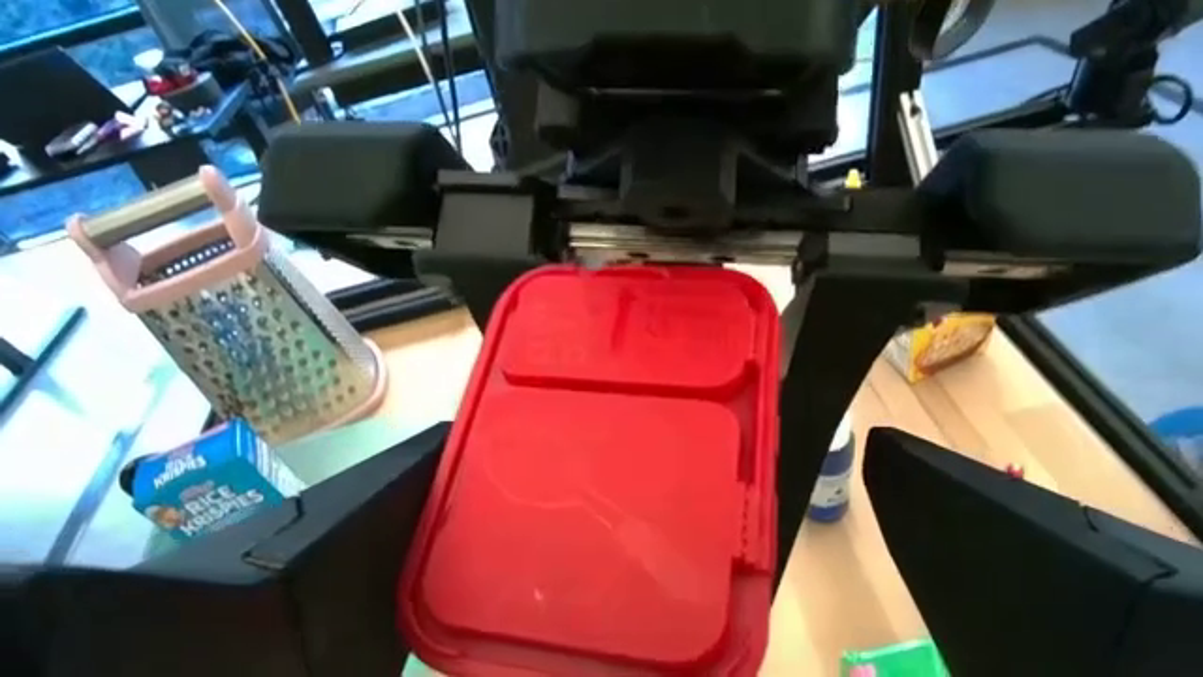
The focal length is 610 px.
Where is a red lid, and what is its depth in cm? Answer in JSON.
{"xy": [594, 548], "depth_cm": 8.0}
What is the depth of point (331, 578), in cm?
6.6
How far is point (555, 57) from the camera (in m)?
0.089
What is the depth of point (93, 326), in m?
2.564
